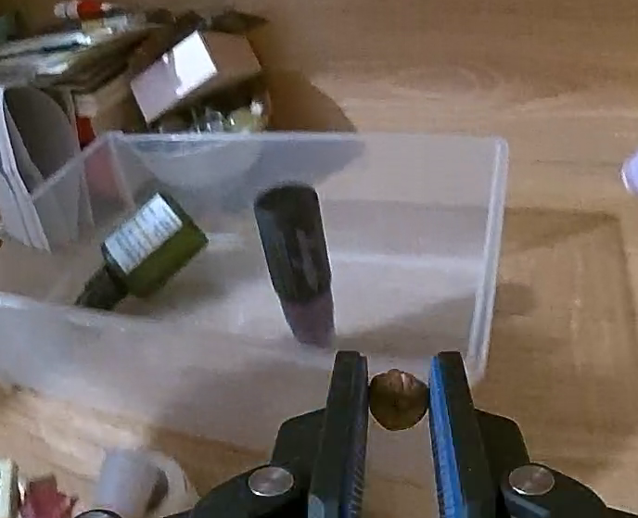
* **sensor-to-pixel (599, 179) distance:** 0.369 m
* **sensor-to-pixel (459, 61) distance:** 0.379 m
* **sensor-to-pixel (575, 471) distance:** 0.202 m
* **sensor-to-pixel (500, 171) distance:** 0.253 m
